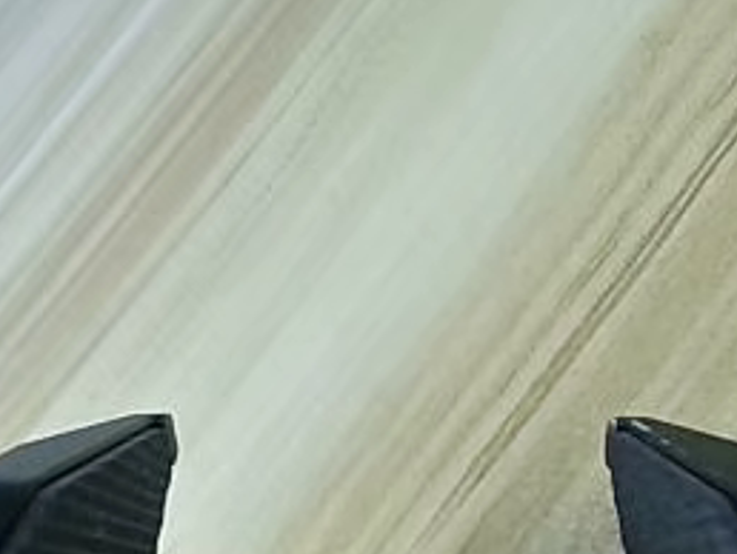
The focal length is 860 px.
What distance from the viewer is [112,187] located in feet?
0.90

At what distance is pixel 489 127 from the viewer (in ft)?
0.60

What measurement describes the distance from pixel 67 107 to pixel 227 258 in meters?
0.15

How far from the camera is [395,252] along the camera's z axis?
17.7 centimetres

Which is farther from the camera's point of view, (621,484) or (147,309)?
(147,309)

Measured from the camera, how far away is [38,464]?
0.249ft

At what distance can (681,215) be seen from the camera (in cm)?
14.0

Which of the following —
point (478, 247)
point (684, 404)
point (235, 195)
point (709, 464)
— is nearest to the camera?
point (709, 464)

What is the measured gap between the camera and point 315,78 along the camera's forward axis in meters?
0.24

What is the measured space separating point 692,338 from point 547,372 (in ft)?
0.08

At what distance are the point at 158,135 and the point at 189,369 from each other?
10.2 centimetres

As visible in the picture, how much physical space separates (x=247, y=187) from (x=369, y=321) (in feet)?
0.24

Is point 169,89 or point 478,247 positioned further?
point 169,89

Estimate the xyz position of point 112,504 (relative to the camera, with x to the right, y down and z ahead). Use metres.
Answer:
(-0.025, 0.022, 0.082)

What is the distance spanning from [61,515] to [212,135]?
192 millimetres

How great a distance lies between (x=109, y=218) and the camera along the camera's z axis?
0.26 m

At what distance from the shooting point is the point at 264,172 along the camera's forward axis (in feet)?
0.74

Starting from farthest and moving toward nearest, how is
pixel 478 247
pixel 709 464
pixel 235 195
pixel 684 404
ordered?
pixel 235 195 → pixel 478 247 → pixel 684 404 → pixel 709 464

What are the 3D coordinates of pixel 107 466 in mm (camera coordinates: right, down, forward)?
(-25, 18, 82)

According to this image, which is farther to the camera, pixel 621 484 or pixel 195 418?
pixel 195 418

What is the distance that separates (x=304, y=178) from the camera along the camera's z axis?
0.21 m

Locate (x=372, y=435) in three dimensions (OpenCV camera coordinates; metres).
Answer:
(0.001, 0.028, 0.150)
